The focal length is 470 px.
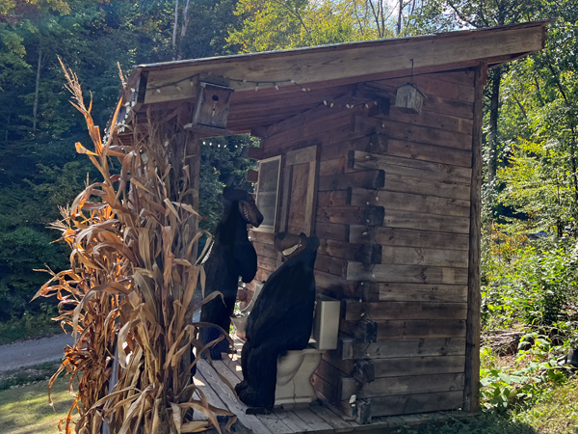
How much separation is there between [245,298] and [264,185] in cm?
168

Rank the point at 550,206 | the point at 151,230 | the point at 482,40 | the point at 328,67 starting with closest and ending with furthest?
the point at 151,230, the point at 328,67, the point at 482,40, the point at 550,206

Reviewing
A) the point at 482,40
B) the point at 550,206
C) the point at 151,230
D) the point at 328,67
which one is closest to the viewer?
the point at 151,230

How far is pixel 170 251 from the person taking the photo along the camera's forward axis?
9.55 ft

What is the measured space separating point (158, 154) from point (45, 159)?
48.4 feet

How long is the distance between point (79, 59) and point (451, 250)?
16.2 m

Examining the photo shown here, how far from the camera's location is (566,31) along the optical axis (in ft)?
39.7

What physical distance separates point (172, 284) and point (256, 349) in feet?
4.25

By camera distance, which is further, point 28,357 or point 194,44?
point 194,44

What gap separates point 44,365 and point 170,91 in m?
8.72

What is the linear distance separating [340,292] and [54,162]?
47.5 feet

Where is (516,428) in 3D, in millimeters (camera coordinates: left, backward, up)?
(-2038, -4195, -1892)

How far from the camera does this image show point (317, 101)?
4.70m

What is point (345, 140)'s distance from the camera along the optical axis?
14.7 feet

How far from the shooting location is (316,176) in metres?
4.96

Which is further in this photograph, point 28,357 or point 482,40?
point 28,357

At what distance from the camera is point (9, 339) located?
11.9 m

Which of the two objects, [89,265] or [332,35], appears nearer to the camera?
[89,265]

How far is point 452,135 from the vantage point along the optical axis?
4.53m

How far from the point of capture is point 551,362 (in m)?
5.46

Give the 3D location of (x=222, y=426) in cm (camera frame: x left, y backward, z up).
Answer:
(47, -332, -148)

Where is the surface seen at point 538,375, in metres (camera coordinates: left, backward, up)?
(-2.93, -5.52, -1.87)

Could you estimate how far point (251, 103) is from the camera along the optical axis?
14.4ft
